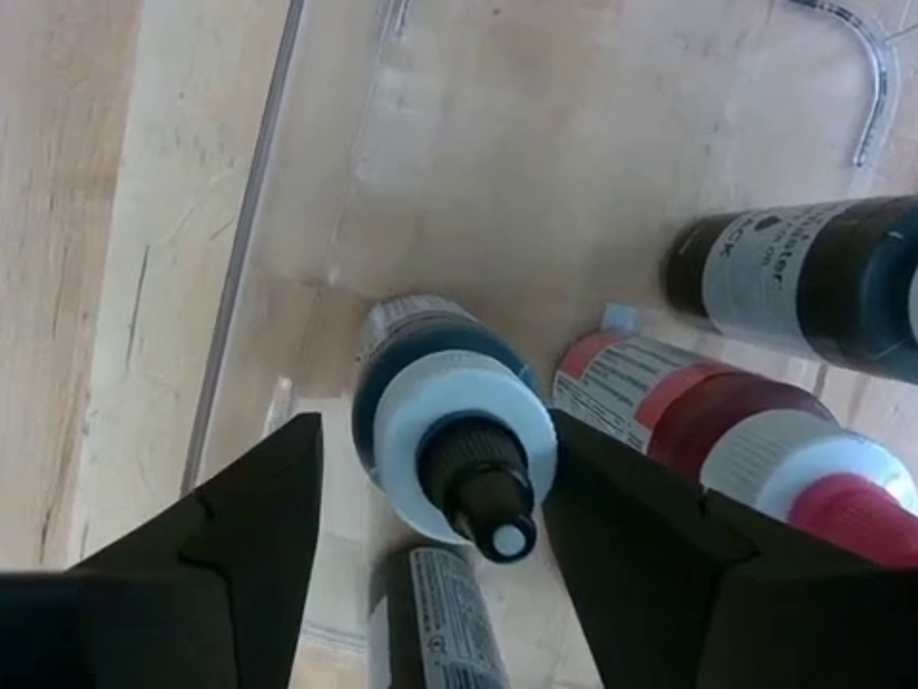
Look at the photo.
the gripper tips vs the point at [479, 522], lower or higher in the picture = higher
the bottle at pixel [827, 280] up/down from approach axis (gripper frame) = 2.4 cm up
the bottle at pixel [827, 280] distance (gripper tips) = 8.2 cm
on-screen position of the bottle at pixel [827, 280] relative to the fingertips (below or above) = above
